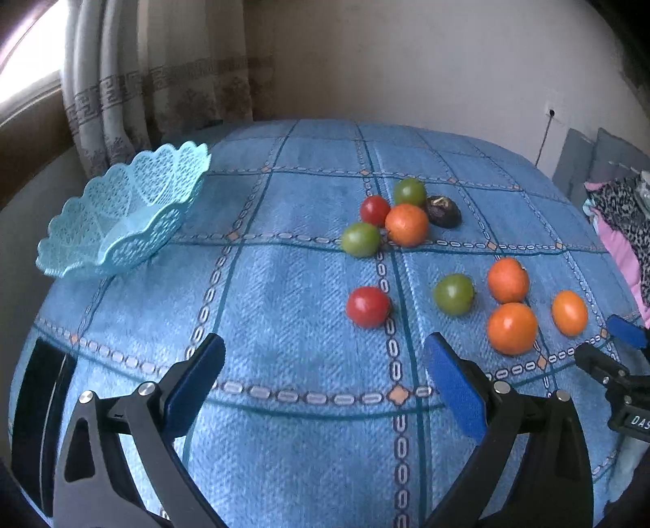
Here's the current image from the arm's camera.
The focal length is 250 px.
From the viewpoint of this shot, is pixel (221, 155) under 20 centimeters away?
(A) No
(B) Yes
(A) No
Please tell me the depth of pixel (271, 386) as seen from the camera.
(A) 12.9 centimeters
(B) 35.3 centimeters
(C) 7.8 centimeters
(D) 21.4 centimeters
(A) 12.9 centimeters
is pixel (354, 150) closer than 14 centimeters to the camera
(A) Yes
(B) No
(B) No
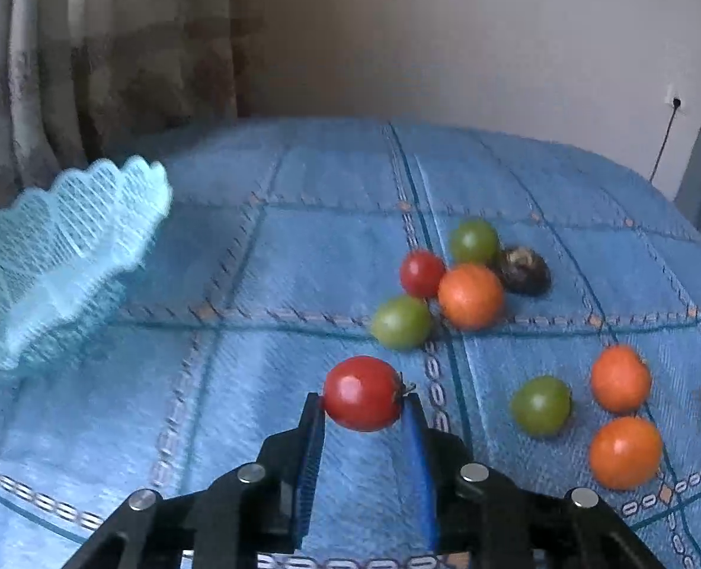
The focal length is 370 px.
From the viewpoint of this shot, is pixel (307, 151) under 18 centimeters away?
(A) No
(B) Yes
(A) No
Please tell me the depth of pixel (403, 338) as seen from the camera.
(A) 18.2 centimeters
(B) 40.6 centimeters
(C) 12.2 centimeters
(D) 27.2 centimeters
(A) 18.2 centimeters
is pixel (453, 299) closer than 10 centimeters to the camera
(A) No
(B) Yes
(A) No
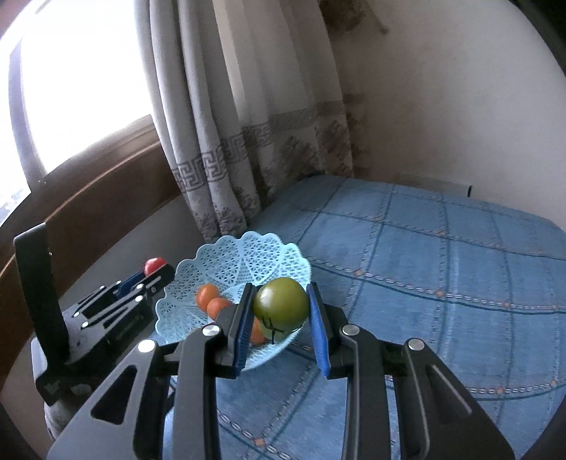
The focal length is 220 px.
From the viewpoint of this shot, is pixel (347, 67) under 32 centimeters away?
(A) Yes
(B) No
(B) No
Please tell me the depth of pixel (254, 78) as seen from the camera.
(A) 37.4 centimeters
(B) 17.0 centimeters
(A) 37.4 centimeters
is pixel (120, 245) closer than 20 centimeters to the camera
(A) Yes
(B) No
(B) No
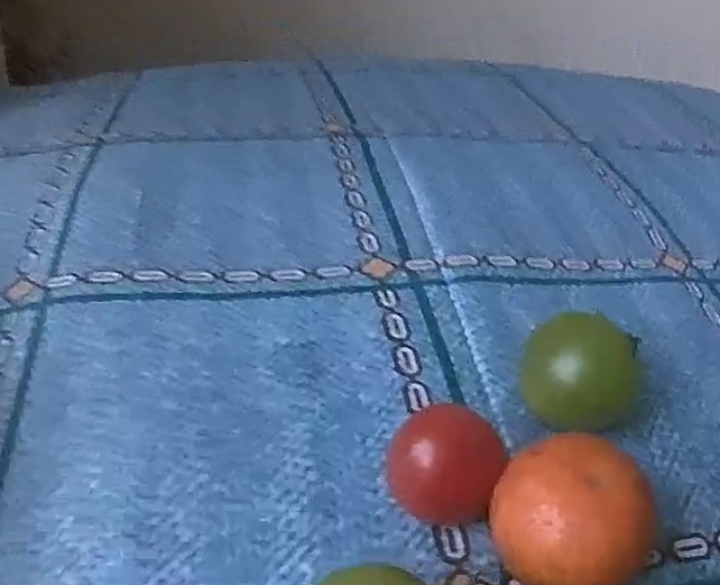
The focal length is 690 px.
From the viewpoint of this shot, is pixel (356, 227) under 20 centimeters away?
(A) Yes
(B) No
(B) No
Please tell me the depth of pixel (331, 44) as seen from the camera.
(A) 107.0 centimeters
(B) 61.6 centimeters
(A) 107.0 centimeters
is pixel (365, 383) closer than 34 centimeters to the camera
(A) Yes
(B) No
(A) Yes
